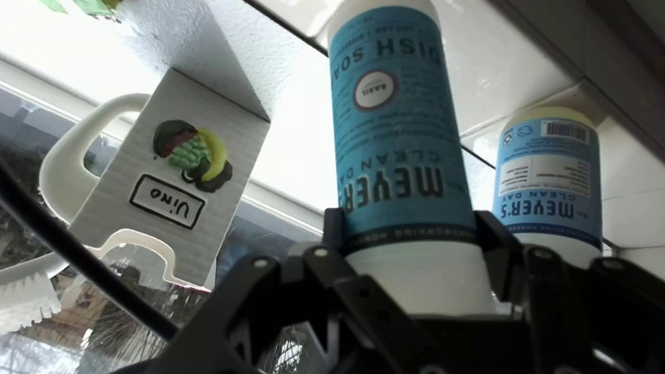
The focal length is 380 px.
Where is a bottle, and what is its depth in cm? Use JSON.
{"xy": [412, 247], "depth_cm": 13.2}
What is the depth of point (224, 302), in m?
0.10
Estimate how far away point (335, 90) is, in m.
0.18
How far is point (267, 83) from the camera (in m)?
0.34
